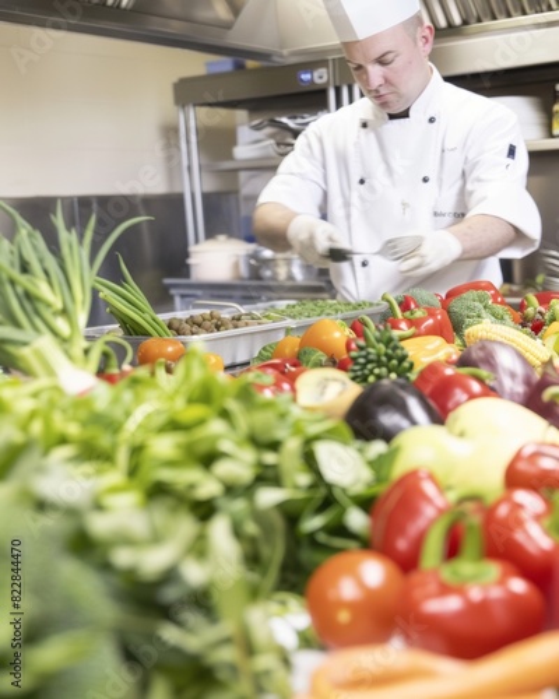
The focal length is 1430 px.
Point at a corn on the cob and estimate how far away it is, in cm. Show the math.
Position in the image: (509, 339)
Opposite edges: (468, 327), (551, 354)
Size in the image = √((551 - 468)² + (354 - 327)²) = 87 px
Physical size ≈ 11.1 cm
Distance from the camera = focal length × physical size / size in the image = 1430 × 11.1 / 87 = 182.4 cm
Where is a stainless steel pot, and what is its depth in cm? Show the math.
Position in the image: (276, 266)
Opposite edges: (239, 263), (317, 271)
Size in the image = √((317 - 239)² + (271 - 263)²) = 78 px
Physical size ≈ 19.6 cm
Distance from the camera = focal length × physical size / size in the image = 1430 × 19.6 / 78 = 359.3 cm
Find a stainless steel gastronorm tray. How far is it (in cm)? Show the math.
Position in the image: (242, 337)
Opposite edges: (88, 337), (379, 318)
Size in the image = √((379 - 88)² + (337 - 318)²) = 292 px
Physical size ≈ 46.3 cm
Distance from the camera = focal length × physical size / size in the image = 1430 × 46.3 / 292 = 226.7 cm
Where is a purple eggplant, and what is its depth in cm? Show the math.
Position in the image: (502, 368)
Opposite edges: (470, 346), (531, 390)
Size in the image = √((531 - 470)² + (390 - 346)²) = 75 px
Physical size ≈ 8.5 cm
Distance from the camera = focal length × physical size / size in the image = 1430 × 8.5 / 75 = 162.1 cm
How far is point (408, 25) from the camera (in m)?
2.812
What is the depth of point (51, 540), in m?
1.132
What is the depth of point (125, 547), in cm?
114.0
